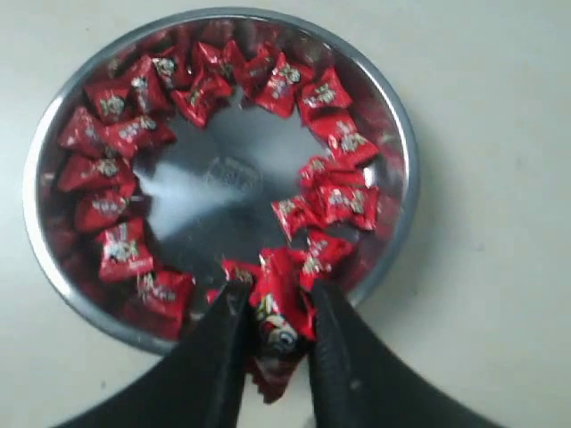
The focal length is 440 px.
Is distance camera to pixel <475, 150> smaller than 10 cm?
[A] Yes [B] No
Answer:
B
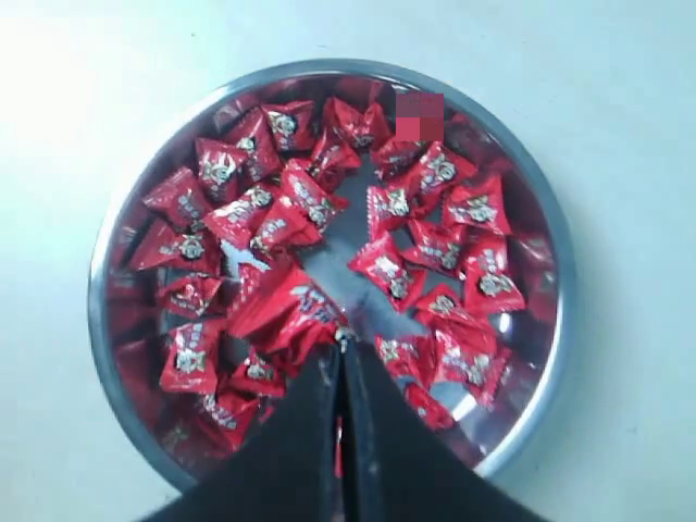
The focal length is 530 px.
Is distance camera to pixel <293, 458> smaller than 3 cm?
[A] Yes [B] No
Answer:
B
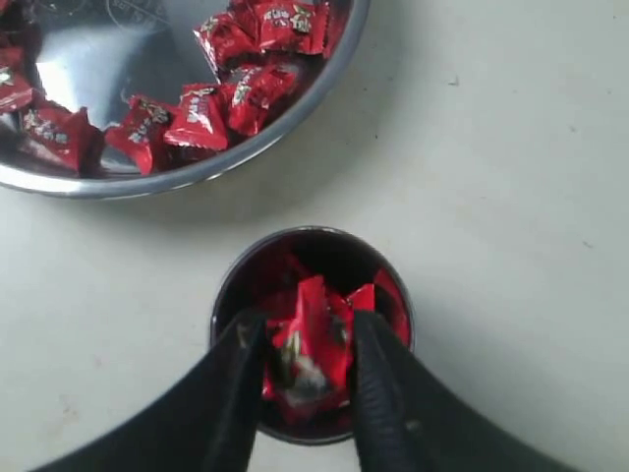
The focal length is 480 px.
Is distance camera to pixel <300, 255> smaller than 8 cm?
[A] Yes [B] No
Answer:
B
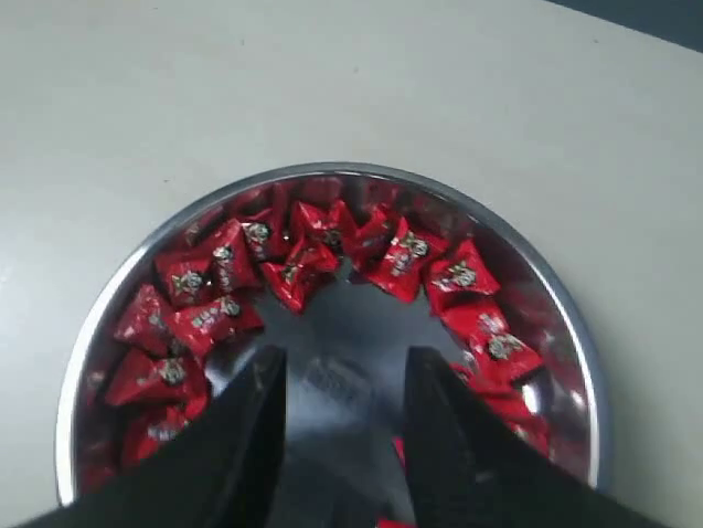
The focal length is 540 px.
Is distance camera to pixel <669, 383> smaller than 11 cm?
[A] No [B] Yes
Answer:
A
